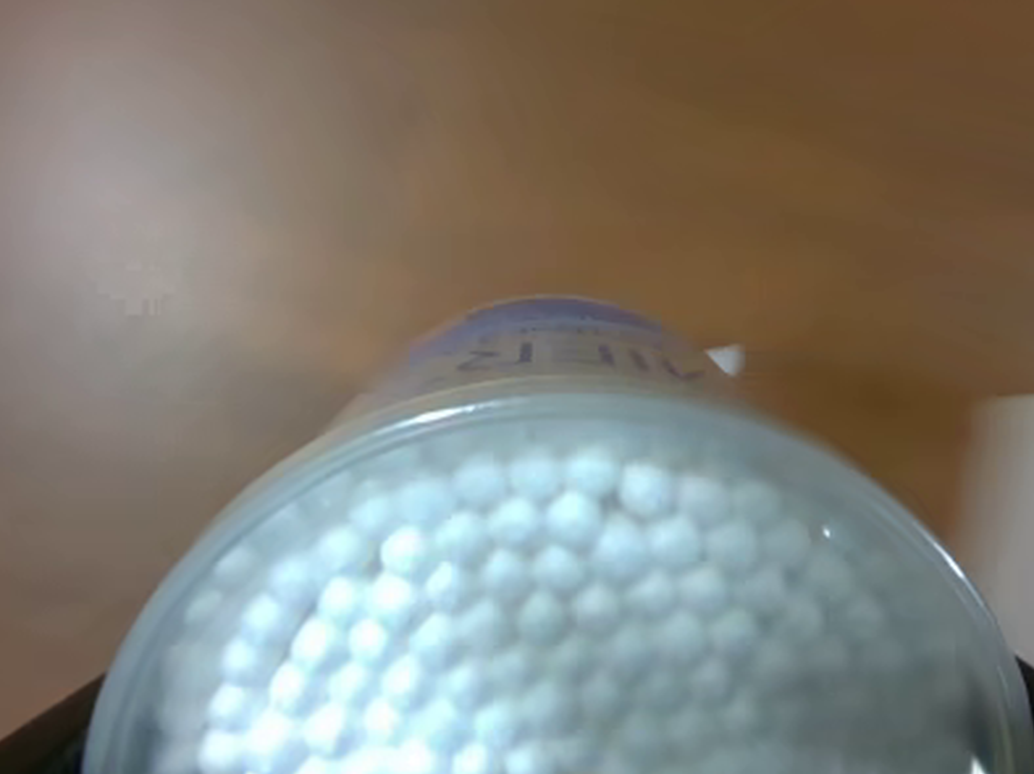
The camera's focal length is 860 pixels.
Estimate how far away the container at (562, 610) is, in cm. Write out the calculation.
Actual span: about 6.5 cm
Edge pixels: (179, 565), (953, 565)
Span in pixels = 953 - 179 = 774 px
Distance from the camera = focal length * actual span / span in pixels = 860 * 6.5 / 774 = 7.2 cm
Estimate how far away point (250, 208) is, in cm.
27.6
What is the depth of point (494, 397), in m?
0.067
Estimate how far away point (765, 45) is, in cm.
30.3
